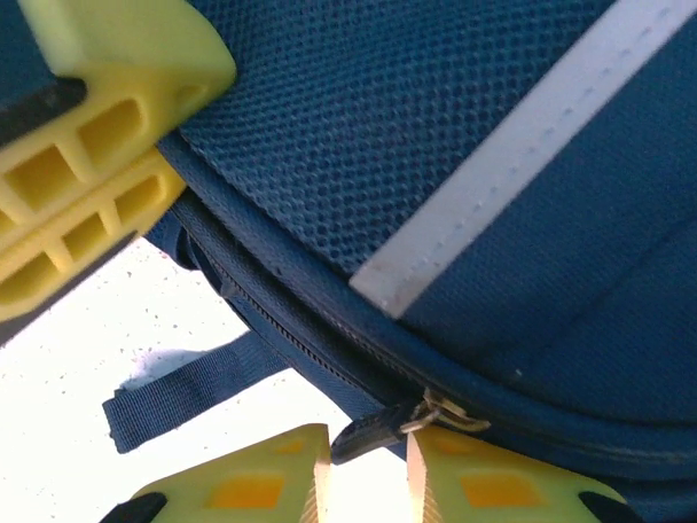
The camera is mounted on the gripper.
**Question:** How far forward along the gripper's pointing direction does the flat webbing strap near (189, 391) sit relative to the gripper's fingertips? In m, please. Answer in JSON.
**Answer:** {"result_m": 0.094}

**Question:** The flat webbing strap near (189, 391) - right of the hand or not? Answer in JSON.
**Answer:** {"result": false}

